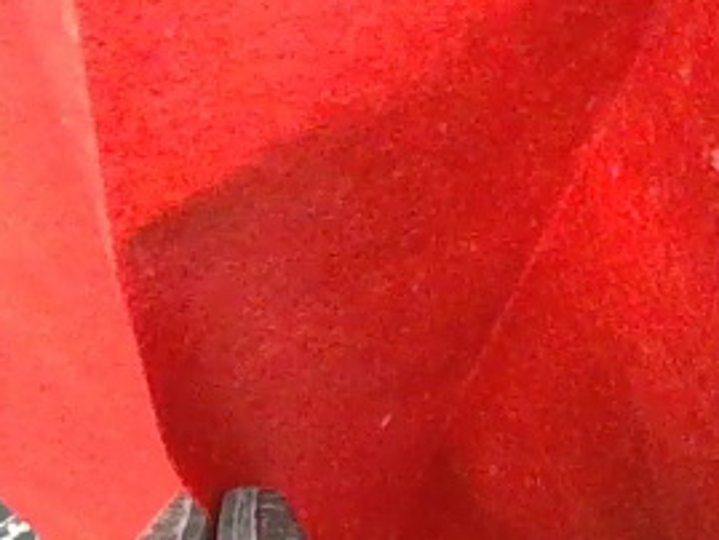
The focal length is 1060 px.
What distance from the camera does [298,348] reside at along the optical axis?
0.12 meters

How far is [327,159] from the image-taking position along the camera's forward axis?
0.10m

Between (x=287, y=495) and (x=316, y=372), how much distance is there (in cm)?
2.7

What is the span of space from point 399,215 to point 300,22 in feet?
0.10

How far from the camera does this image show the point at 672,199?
0.12m

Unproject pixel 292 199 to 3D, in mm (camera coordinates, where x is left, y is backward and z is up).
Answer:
(6, -99, 6)

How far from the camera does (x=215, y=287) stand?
10.2 centimetres

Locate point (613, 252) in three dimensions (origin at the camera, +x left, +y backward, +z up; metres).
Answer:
(-0.029, -0.123, 0.002)

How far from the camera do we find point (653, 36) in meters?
0.11

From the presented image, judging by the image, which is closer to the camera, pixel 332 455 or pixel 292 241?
pixel 292 241

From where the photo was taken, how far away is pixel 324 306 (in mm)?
114

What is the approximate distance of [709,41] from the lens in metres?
0.10

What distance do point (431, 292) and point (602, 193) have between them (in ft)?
0.07

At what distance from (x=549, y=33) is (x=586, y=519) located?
74mm

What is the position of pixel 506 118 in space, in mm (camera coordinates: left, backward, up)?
(-14, -107, 15)

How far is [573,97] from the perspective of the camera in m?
0.11

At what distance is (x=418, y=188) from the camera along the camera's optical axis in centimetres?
10.8

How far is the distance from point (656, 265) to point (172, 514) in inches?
2.50

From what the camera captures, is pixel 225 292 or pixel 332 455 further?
pixel 332 455

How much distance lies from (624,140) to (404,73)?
0.104 feet
